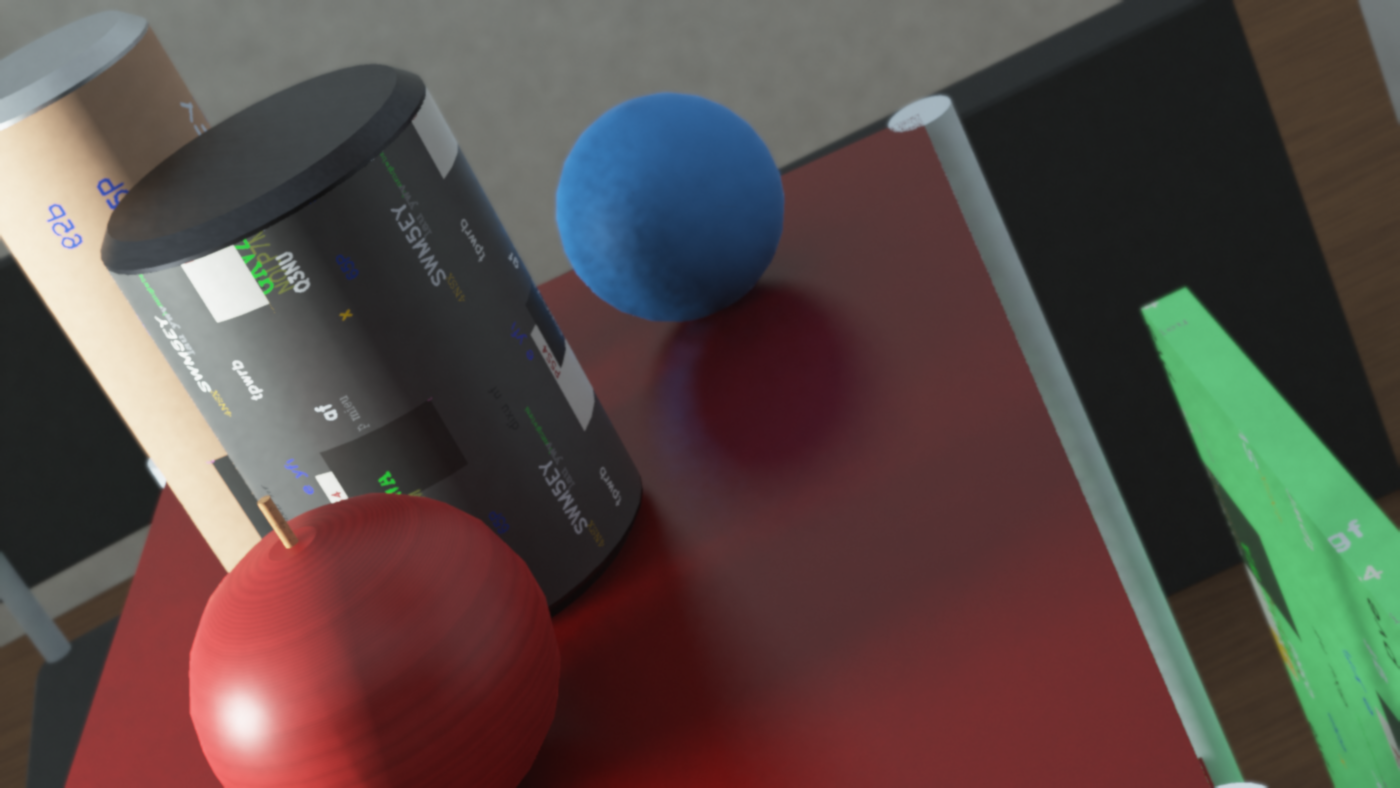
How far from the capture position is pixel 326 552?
385 mm

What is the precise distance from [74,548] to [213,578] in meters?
1.753

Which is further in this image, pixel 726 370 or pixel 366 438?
pixel 726 370

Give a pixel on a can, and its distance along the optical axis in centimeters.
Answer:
(371, 323), 42.0 centimeters

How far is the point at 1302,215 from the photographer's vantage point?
2.128 metres

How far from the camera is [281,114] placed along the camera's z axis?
45.2 centimetres

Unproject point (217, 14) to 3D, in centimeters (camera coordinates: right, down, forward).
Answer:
(-71.3, -56.0, 321.7)

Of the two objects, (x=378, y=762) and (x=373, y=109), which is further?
(x=373, y=109)

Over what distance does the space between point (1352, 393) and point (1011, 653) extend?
6.367 feet

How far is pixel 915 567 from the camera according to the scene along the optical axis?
41.5 centimetres

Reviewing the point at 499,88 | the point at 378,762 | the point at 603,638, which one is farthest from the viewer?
the point at 499,88

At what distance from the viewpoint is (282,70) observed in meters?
3.269

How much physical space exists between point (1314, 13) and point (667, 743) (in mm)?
3150

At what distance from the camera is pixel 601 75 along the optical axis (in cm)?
338.5

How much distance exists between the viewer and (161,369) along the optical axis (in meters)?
0.493

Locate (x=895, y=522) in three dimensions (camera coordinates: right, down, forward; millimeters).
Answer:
(39, 25, 431)

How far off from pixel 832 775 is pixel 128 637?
0.235 metres

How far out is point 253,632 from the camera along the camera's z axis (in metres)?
0.379
